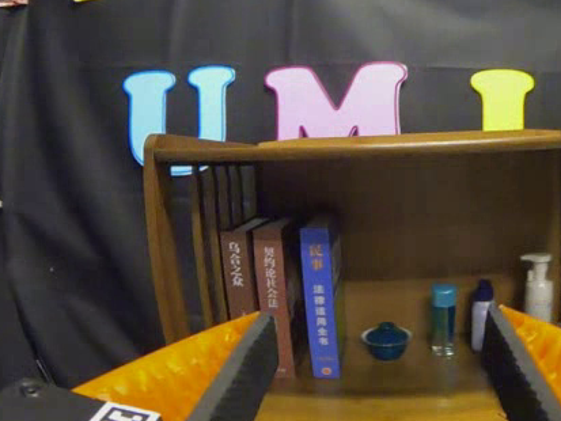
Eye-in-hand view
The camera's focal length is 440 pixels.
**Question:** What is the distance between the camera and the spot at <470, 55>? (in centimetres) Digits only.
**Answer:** 100.9

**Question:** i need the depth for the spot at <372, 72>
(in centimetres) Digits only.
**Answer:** 107.1

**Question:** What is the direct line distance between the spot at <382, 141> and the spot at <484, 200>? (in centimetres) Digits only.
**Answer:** 39.7

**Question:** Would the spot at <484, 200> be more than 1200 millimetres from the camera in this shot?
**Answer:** No

